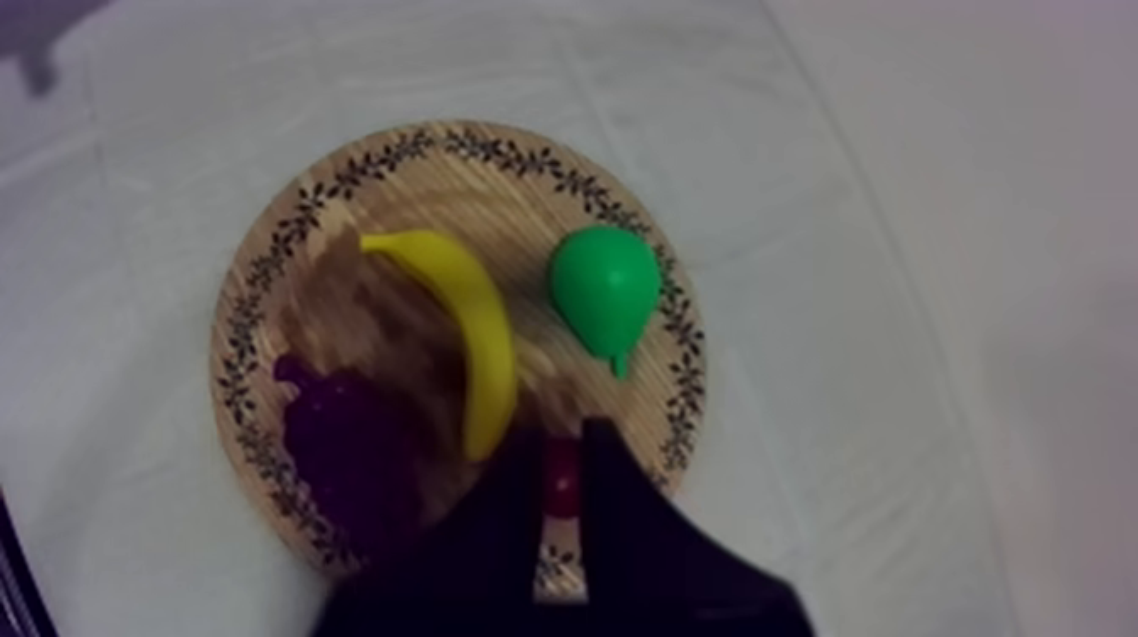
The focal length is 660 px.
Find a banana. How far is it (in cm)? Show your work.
Pixel: (424, 251)
Edges: (410, 231), (507, 423)
Apparent size = √((507 - 410)² + (423 - 231)²) = 215 px
Physical size ≈ 12.4 cm
Distance = focal length × physical size / apparent size = 660 × 12.4 / 215 = 38.1 cm
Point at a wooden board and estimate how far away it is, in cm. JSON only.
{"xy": [476, 180], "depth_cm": 40.5}
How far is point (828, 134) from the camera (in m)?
0.502
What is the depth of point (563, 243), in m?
0.380
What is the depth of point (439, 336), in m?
0.386
